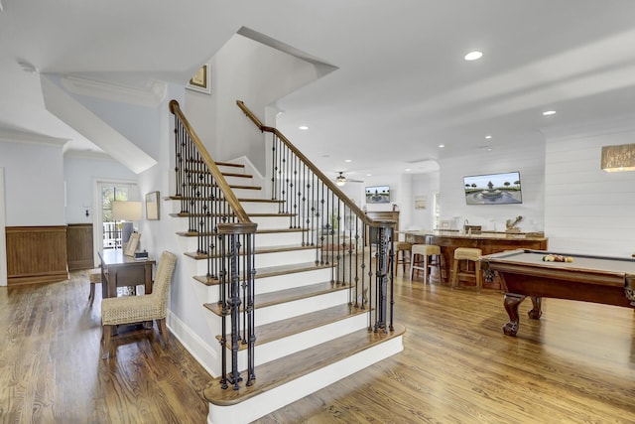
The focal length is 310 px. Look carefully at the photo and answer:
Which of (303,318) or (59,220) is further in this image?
(59,220)

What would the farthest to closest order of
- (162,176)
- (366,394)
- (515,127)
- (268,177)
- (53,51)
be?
(515,127) > (268,177) > (162,176) > (53,51) > (366,394)

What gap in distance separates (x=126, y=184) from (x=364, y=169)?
23.1 ft

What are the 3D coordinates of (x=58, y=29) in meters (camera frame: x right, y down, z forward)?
(-2.07, -1.46, 2.50)

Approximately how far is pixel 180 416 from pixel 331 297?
162cm

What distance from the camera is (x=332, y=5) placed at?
2279 mm

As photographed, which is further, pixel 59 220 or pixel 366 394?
pixel 59 220

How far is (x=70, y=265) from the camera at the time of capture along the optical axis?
7250 millimetres

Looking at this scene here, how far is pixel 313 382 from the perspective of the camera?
240cm

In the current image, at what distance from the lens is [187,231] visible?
3242 millimetres

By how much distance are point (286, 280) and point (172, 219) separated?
1432 millimetres

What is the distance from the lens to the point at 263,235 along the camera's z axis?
12.0 feet

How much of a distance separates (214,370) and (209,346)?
0.67ft

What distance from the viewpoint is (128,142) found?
3.84m

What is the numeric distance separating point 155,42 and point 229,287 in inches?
88.5

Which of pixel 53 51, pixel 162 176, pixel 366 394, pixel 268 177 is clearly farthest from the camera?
pixel 268 177

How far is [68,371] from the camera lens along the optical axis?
2.67 metres

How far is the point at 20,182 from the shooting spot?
593 cm

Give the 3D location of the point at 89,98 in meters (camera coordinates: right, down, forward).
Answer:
(-2.62, -1.30, 3.60)

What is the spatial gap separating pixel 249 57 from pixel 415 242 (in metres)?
4.90

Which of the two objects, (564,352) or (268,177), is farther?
(268,177)

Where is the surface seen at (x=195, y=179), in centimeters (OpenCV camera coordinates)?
(-150, -41, 388)

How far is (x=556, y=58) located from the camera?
3.08 metres
